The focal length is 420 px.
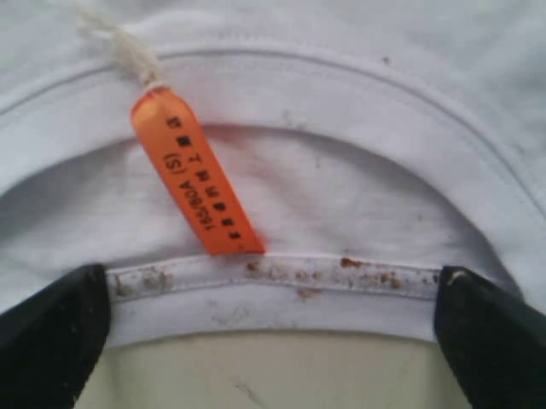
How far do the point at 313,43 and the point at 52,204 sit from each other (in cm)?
7.8

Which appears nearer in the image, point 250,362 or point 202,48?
point 202,48

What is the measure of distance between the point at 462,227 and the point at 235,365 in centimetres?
7.8

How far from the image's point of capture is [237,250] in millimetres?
109

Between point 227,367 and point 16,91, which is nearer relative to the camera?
point 16,91

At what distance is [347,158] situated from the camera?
10.7 cm

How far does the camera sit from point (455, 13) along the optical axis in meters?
0.10

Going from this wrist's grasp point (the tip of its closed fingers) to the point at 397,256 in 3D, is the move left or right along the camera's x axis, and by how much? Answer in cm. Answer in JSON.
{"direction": "right", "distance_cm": 3.3}

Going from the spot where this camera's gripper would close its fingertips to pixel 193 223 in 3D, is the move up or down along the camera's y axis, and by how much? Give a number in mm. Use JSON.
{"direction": "up", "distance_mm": 23}

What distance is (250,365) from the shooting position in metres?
0.13

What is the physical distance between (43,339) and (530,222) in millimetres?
120

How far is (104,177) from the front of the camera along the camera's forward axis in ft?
0.36

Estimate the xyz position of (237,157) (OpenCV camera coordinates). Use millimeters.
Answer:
(-9, -7, 107)

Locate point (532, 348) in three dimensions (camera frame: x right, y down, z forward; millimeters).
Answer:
(50, 31, 80)

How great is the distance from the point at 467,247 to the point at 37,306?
0.350 ft

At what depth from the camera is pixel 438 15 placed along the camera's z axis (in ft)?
0.33

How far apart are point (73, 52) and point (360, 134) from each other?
0.236 feet

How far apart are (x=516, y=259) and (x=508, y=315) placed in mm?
29

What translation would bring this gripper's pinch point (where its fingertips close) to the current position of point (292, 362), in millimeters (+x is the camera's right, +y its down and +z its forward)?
(5, 23, 11)

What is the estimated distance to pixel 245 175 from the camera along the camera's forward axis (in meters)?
0.11

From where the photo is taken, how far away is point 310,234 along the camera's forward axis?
0.368 feet

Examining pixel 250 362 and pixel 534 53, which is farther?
pixel 250 362

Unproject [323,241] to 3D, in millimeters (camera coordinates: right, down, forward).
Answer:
(14, 15, 113)

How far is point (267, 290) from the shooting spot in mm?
117

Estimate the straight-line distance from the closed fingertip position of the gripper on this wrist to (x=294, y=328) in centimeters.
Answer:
1.2
